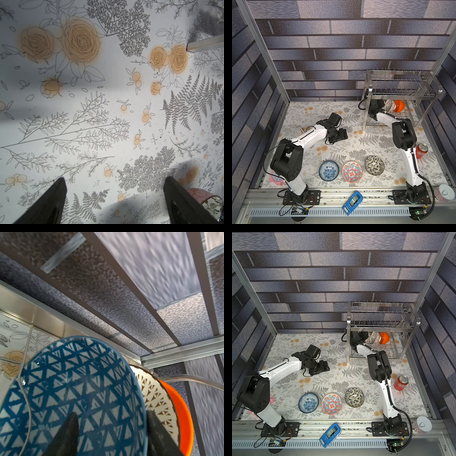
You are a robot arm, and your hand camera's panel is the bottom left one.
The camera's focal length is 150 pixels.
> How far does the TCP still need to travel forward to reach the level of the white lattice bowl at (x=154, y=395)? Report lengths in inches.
About 2.5 in, forward only.
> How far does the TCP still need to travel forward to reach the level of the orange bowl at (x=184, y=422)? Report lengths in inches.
About 2.6 in, forward only.
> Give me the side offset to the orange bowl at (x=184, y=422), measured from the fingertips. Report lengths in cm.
About 9.2 cm right.
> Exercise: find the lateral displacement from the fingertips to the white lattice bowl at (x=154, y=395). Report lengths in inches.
It comes to 1.9 in right.
